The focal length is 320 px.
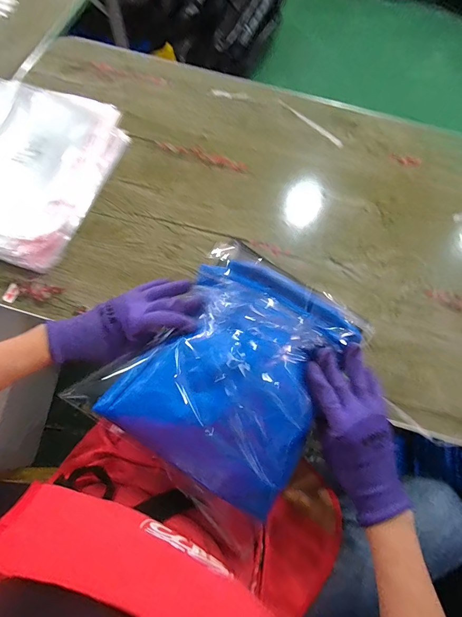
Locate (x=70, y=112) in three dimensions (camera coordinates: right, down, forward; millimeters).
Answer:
(-299, -365, 603)

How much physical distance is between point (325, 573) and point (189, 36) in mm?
1587

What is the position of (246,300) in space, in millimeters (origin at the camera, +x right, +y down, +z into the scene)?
(19, -10, 399)

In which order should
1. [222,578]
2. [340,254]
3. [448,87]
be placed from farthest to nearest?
1. [448,87]
2. [340,254]
3. [222,578]

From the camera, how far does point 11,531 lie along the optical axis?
0.204m

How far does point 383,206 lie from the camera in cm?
57.7

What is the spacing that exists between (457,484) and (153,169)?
3.111ft

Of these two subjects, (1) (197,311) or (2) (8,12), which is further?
(2) (8,12)

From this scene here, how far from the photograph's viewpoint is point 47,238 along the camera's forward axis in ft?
1.636

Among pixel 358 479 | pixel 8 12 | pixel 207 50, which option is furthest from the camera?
pixel 207 50

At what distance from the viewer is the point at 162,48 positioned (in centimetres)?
118.6

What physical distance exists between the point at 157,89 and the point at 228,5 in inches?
31.78

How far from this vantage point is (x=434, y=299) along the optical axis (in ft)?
1.693

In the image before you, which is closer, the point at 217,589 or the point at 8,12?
the point at 217,589

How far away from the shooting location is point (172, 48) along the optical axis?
3.940ft

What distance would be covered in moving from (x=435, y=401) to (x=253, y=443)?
0.281m

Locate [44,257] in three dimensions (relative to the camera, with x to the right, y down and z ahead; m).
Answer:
(-0.287, -0.078, 0.498)

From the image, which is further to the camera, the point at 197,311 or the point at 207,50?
the point at 207,50

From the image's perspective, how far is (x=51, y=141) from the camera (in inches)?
24.13

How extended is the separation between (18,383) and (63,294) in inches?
13.50

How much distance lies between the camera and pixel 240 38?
4.036ft

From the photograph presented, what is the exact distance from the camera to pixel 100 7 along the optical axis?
1039 mm

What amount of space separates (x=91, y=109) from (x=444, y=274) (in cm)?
69.7
